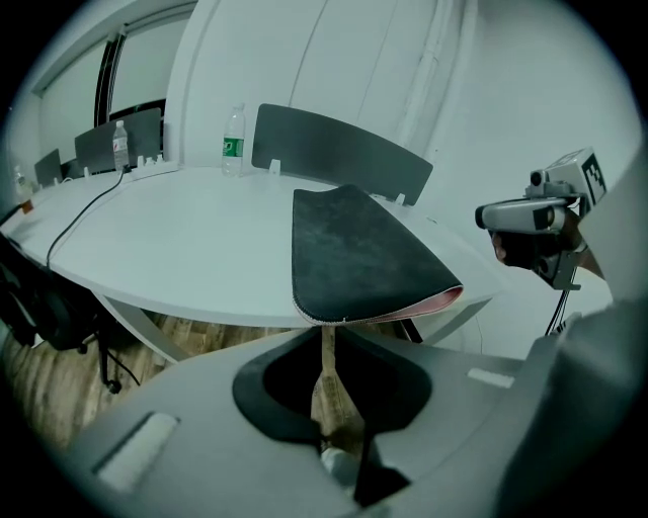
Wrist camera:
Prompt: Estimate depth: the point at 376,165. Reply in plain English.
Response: Along the camera's viewing axis, the point at 376,165 is 22.7 inches out.

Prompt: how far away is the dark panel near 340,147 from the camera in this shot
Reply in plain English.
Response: The depth of the dark panel near 340,147 is 20.2 inches.

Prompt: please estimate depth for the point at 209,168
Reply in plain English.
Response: As far as I can tell, the point at 209,168 is 17.7 inches from the camera.

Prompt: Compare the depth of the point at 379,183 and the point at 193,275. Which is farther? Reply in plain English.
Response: Measured from the camera, the farther of the point at 379,183 and the point at 193,275 is the point at 379,183.

